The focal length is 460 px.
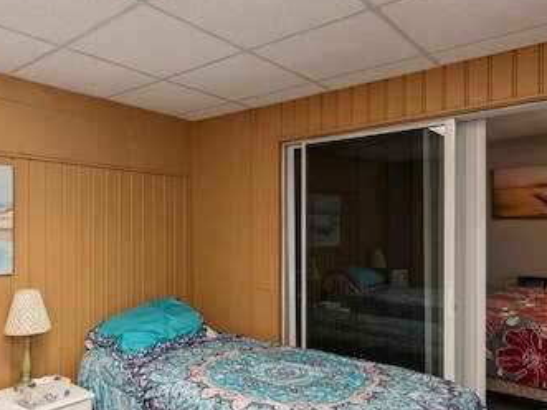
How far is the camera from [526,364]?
3683mm

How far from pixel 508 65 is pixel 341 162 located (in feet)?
3.83

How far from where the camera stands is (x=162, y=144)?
12.5ft

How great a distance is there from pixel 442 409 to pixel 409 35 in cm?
182

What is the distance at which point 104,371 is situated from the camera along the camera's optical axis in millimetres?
2750

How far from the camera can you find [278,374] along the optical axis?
101 inches

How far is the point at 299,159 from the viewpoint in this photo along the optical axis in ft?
12.0

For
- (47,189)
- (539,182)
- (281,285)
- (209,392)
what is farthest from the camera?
(539,182)

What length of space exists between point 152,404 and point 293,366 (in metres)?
0.86

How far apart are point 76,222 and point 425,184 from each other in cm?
238

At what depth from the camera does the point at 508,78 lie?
279 centimetres

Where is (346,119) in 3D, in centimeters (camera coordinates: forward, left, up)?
(334, -48, 57)

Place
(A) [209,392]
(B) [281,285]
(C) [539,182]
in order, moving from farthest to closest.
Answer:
(C) [539,182] > (B) [281,285] > (A) [209,392]

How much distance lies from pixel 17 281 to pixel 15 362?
1.71 feet

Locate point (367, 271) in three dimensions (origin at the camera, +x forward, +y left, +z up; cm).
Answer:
(337, -66, -50)

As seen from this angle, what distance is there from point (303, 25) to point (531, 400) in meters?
3.47

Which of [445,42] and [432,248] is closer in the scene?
[445,42]

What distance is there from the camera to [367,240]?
11.1ft

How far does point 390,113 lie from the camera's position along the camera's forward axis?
316 centimetres

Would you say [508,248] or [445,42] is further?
[508,248]

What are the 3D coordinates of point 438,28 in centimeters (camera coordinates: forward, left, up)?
(245, -78, 84)

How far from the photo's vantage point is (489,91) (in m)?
2.84

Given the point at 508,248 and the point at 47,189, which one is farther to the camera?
the point at 508,248
